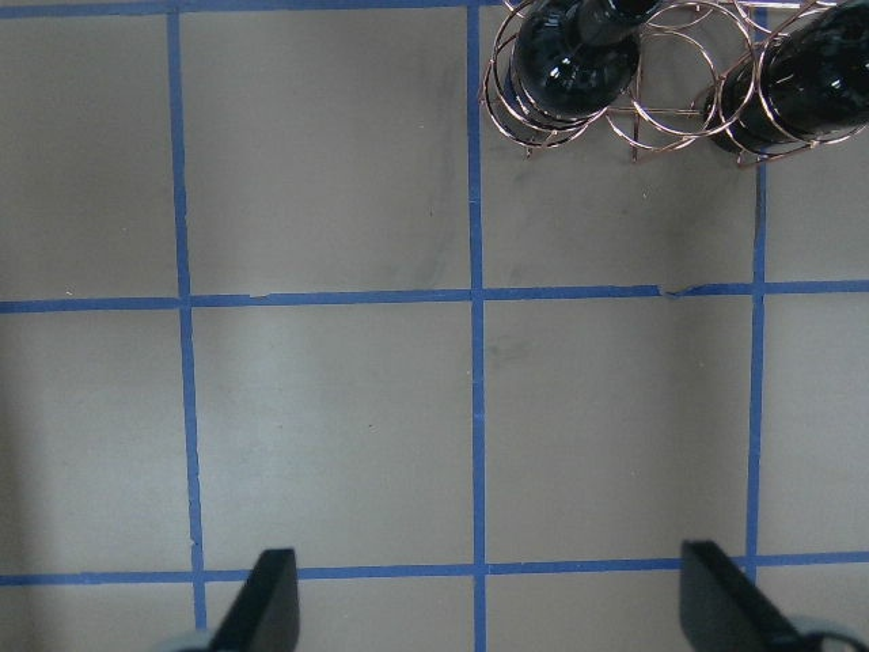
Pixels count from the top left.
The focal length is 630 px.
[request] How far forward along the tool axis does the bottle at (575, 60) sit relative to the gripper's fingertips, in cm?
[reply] 19.3
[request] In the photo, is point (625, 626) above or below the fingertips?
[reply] below
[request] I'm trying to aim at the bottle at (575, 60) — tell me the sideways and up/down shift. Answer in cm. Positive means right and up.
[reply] [6.1, 18.4]
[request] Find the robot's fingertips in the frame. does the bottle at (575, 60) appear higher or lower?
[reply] higher
